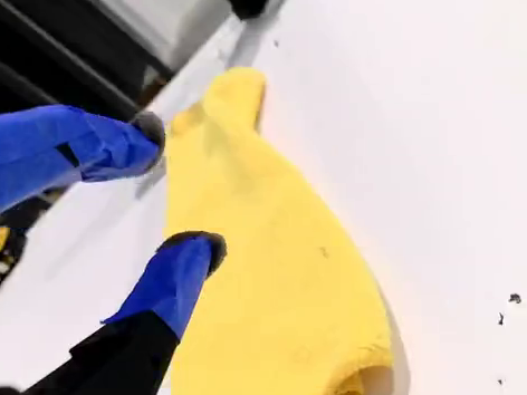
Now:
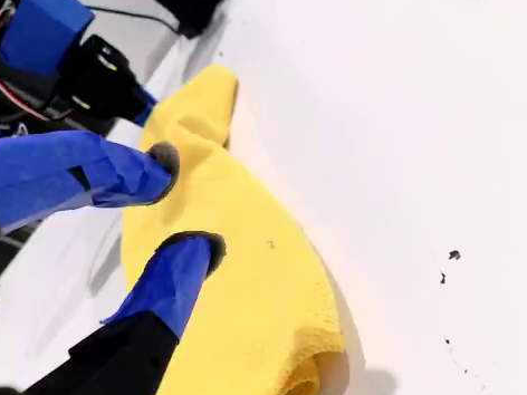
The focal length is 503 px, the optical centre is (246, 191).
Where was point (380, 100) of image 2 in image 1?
[446, 125]
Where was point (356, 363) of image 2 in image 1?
[404, 385]
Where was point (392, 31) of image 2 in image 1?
[465, 54]
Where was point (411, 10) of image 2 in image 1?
[487, 35]
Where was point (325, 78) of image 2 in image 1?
[388, 90]
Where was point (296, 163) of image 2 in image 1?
[351, 173]
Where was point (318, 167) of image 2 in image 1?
[375, 182]
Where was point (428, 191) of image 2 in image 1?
[491, 228]
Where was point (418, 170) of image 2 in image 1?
[482, 204]
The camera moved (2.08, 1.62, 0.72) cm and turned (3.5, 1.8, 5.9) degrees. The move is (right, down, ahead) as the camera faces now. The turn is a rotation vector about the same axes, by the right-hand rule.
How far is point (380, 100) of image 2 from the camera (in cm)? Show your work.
Match in image 1: (446, 125)
Lens distortion: small
With the camera's turn undone = (446, 125) rotated by (-3.5, -1.8, -5.9) degrees = (420, 138)
Shift in x = 420 - 380 = 40 px
Pixels from centre = 420 - 246 = 174 px
Depth = (focal length * move right - pixels from centre * move ahead) / shift = (503 * 2.08 - 174 * 0.72) / 40 = (1046.24 - 125.28) / 40 = 920.96 / 40 = 23.0 cm
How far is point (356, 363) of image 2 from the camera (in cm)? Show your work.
Match in image 1: (404, 385)
Lens distortion: small
With the camera's turn undone = (404, 385) rotated by (-3.5, -1.8, -5.9) degrees = (411, 402)
Shift in x = 411 - 356 = 55 px
Pixels from centre = 411 - 246 = 165 px
Depth = (focal length * move right - pixels from centre * move ahead) / shift = (503 * 2.08 - 165 * 0.72) / 55 = (1046.24 - 118.8) / 55 = 927.44 / 55 = 16.9 cm
